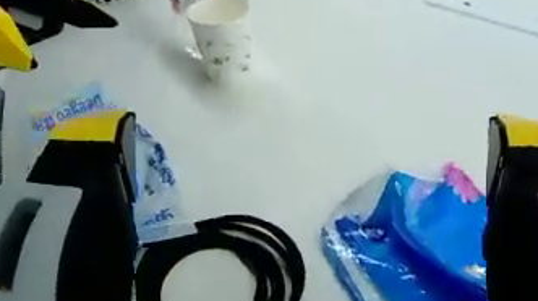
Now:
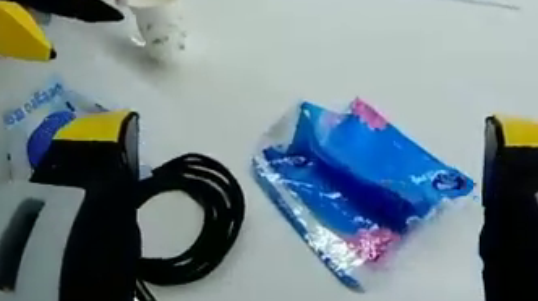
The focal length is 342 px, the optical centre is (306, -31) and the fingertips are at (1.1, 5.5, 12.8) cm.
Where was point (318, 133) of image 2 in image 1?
[407, 211]
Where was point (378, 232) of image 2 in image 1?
out of view
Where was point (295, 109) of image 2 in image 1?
[382, 178]
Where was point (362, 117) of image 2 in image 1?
[455, 187]
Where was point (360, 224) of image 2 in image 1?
out of view
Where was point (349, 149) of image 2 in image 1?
[438, 229]
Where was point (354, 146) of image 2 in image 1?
[443, 224]
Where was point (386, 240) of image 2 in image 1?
out of view
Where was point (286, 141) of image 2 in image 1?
[364, 212]
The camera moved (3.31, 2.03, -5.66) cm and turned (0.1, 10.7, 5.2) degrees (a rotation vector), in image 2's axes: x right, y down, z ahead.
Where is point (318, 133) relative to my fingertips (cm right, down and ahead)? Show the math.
In image 1: (407, 211)
Lens distortion: too large to triangulate
Depth ≈ 22.4 cm
Right of the camera ≈ 0.8 cm
Down from the camera ≈ 11.7 cm
Offset = (right, down, depth) - fingertips = (0.8, 11.7, 22.4) - (1.1, 5.5, 12.8) = (-0.3, 6.2, 9.6) cm
Would the fingertips close on that exact spot? no
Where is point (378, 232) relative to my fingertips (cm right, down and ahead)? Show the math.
In image 1: out of view, so can't triangulate
Depth ≈ 16.1 cm
Right of the camera ≈ 4.4 cm
Down from the camera ≈ 16.2 cm
Offset = (right, down, depth) - fingertips = (4.4, 16.2, 16.1) - (1.1, 5.5, 12.8) = (3.3, 10.7, 3.3) cm
Would the fingertips close on that exact spot? no
